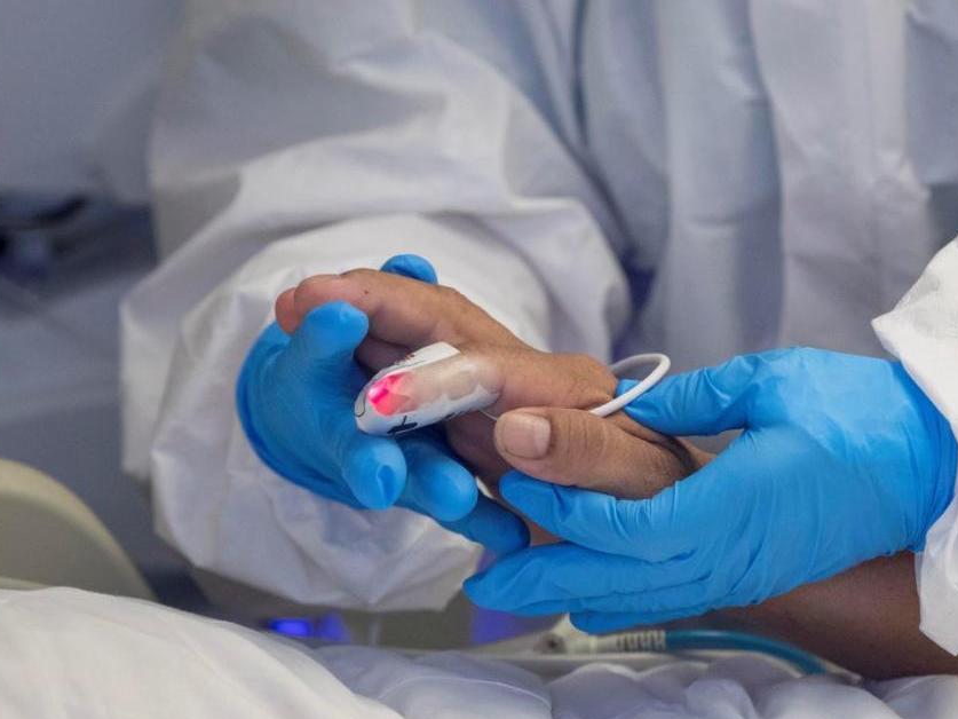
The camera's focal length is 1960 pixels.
Prompt: Can you estimate how wide the blue nitrile glove at 746,502 actually is, in centimetres? Just the number.
Response: 8.7

Prompt: Please tell me the depth of the blue nitrile glove at 746,502 as seen from the camera. I need it in centimetres. Just the number.
Response: 70.8

